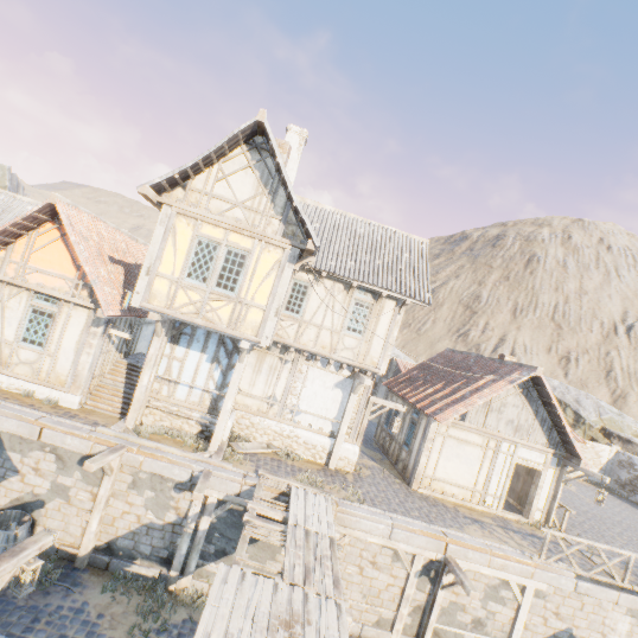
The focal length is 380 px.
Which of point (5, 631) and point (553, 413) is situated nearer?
point (5, 631)

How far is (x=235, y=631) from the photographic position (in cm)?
573

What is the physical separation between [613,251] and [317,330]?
90986mm

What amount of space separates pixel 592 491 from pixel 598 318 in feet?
157

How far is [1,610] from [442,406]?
1442 centimetres

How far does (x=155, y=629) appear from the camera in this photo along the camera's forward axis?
367 inches

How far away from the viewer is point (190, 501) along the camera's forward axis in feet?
35.6

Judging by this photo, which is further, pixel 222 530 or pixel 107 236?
pixel 107 236

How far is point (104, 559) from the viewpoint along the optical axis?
413 inches

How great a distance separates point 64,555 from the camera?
34.0 ft

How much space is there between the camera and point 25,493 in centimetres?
1032

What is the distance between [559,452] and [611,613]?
5147 mm

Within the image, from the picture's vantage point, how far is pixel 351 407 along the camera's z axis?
48.0 ft

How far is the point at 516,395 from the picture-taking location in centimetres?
1565

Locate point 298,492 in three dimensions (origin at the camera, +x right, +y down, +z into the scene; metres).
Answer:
(-0.63, 5.01, 11.08)

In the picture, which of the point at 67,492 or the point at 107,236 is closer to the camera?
the point at 67,492

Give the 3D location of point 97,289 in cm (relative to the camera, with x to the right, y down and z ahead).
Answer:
(-674, -90, 1123)

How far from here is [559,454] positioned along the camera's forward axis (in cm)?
1585

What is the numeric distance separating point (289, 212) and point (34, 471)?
10.2 m

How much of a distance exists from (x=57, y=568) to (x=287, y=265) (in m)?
10.3

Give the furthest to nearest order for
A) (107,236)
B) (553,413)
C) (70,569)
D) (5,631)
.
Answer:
(553,413) > (107,236) > (70,569) > (5,631)

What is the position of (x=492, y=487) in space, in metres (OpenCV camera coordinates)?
(6.93, 6.76, 15.71)

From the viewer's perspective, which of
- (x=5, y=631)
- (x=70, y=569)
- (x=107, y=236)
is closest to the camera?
(x=5, y=631)
